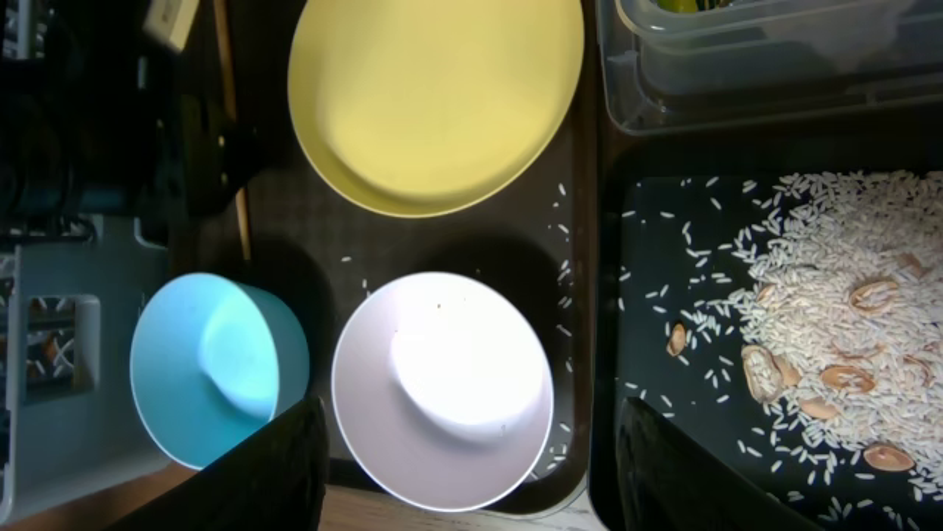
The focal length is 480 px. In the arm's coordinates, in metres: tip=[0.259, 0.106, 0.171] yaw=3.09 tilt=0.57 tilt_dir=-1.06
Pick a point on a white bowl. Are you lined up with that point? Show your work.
White bowl: pixel (439, 376)
Going straight down, the gripper lands at: (573, 342)
Error right in the picture ~ -0.078 m
Error up in the picture ~ -0.023 m
Picture right, in the arm's axes = (cos(yaw), sin(yaw)) = (cos(3.09), sin(3.09)) = (-0.999, 0.052)
Picture up, in the arm's axes = (-sin(yaw), cos(yaw)) = (-0.052, -0.999)
Move = error right * picture right + error up * picture up = -0.078 * (-0.999, 0.052) + (-0.023) * (-0.052, -0.999) = (0.079, 0.019) m
Target = tip + move = (0.259, 0.106) + (0.079, 0.019) = (0.338, 0.125) m
Distance to move = sqrt(0.079**2 + 0.019**2) = 0.081 m
Lined up (within 0.02 m)? 0.081 >= 0.02, so no
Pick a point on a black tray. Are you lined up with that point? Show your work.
Black tray: pixel (498, 242)
Going straight down, the gripper lands at: (573, 342)
Error right in the picture ~ -0.043 m
Error up in the picture ~ 0.056 m
Picture right, in the arm's axes = (cos(yaw), sin(yaw)) = (cos(3.09), sin(3.09)) = (-0.999, 0.052)
Picture up, in the arm's axes = (-sin(yaw), cos(yaw)) = (-0.052, -0.999)
Move = error right * picture right + error up * picture up = -0.043 * (-0.999, 0.052) + 0.056 * (-0.052, -0.999) = (0.040, -0.058) m
Target = tip + move = (0.259, 0.106) + (0.040, -0.058) = (0.299, 0.048) m
Distance to move = sqrt(0.040**2 + (-0.058)**2) = 0.070 m
Lined up (within 0.02 m)? 0.070 >= 0.02, so no
